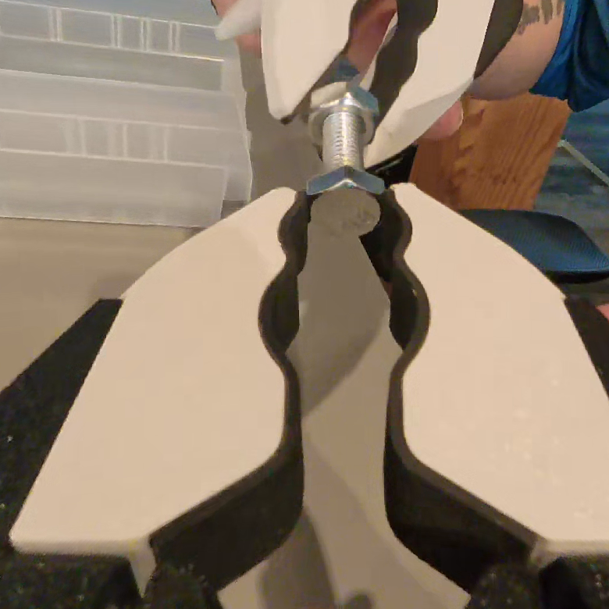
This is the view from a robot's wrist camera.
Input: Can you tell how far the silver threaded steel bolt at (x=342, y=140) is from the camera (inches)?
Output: 5.5 in.
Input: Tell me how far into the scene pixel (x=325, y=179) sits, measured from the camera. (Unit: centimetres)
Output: 13.2 cm.
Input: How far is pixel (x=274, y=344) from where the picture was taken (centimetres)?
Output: 9.7 cm.
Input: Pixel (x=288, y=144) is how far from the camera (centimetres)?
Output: 53.9 cm.
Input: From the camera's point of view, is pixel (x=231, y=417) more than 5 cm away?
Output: Yes.
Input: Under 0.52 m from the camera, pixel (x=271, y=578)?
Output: Yes.
